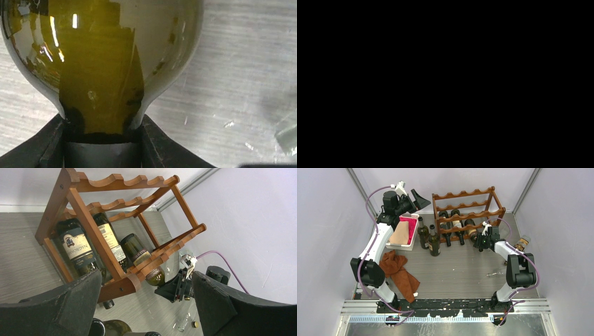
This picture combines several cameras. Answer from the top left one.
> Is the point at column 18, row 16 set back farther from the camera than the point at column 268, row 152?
no
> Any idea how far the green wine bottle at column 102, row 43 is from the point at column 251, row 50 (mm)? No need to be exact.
120mm
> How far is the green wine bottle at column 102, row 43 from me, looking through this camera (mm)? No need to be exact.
86mm
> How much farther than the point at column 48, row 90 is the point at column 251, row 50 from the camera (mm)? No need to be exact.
82mm
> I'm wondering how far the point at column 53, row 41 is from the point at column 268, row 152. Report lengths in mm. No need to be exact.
151mm
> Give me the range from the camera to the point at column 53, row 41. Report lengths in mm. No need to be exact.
88mm
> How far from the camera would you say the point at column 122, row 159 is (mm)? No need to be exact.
99mm
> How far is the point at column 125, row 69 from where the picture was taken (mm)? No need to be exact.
91mm
